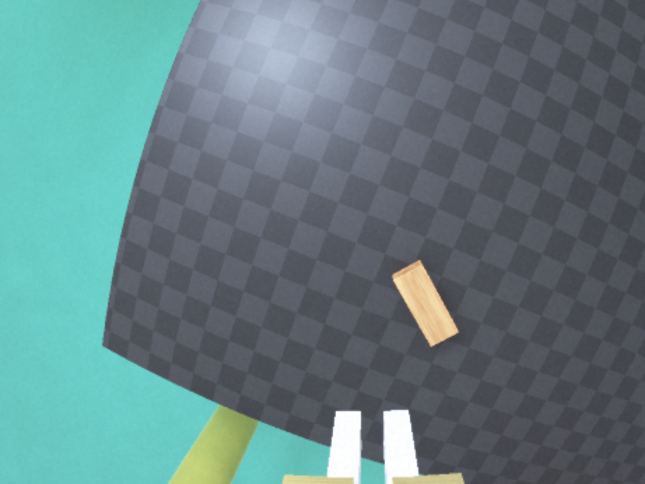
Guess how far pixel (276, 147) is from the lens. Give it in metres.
approximately 0.423m
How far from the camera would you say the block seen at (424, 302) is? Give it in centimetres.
approximately 40.4cm
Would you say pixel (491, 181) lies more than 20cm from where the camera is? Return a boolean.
true
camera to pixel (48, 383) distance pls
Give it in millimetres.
approximately 1613mm
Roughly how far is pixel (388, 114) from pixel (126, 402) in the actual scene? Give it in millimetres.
approximately 1669mm
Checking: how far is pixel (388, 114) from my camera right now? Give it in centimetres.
approximately 40.2cm
